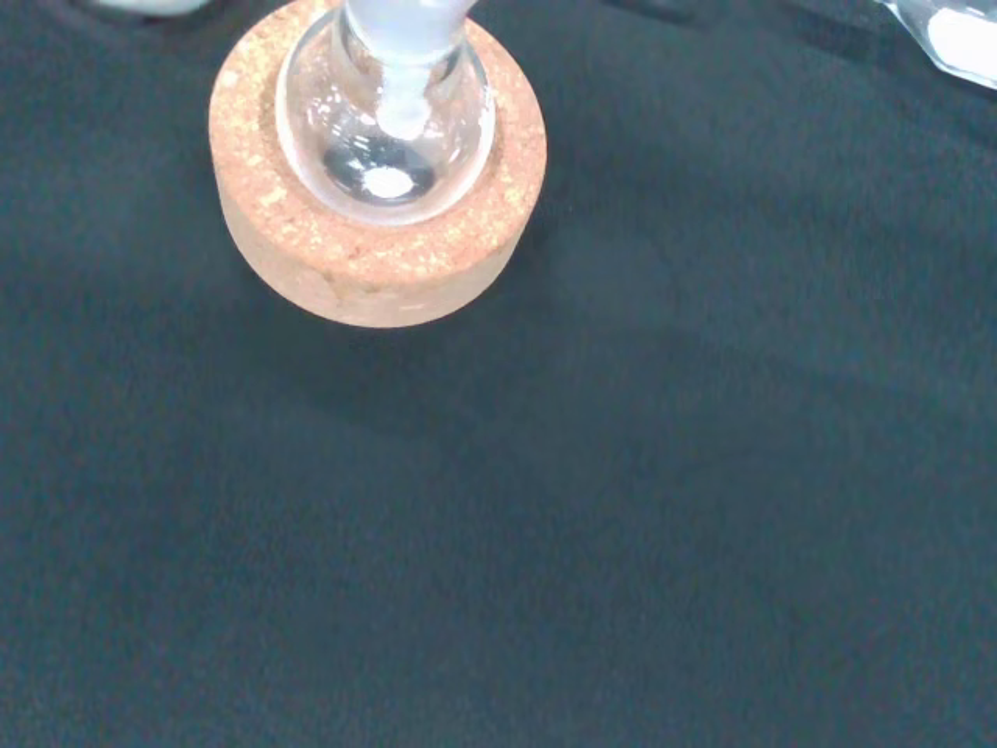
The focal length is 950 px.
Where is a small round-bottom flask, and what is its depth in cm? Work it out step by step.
Pixel: (385, 109)
Edges: (276, 112), (494, 112)
Span in pixels = 494 - 276 = 218 px
Actual span ≈ 4.9 cm
Depth = focal length · actual span / span in pixels = 950 · 4.9 / 218 = 21.4 cm
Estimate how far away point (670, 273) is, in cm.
26.0
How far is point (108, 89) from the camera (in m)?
0.242
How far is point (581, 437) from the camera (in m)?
0.240
